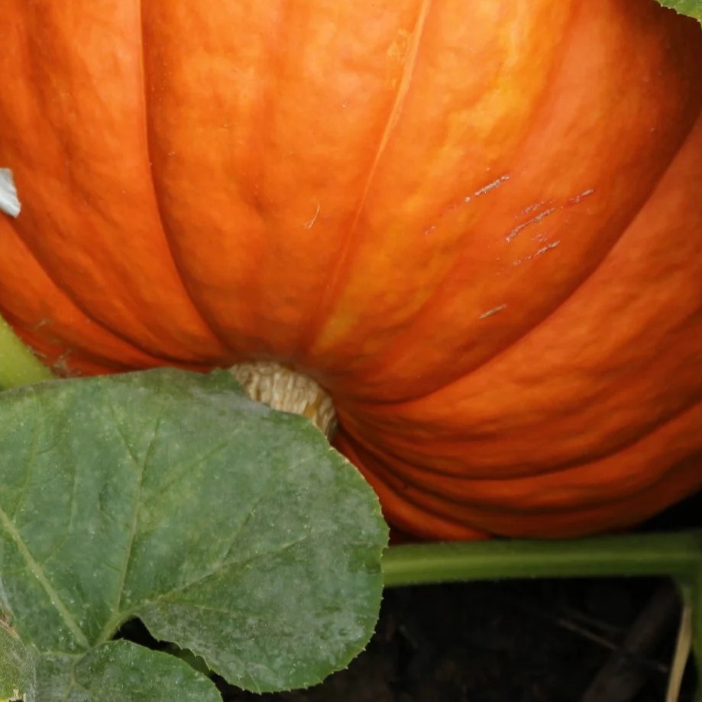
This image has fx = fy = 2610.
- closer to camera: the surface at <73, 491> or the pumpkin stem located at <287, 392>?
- the surface at <73, 491>
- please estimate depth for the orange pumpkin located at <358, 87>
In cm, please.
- about 111.3 centimetres
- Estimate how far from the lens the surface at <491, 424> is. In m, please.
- about 1.202 metres
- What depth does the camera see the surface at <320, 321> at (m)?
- about 1.171 metres
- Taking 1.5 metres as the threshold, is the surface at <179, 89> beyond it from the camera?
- no
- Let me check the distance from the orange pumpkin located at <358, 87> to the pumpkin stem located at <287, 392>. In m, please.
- about 0.179 metres
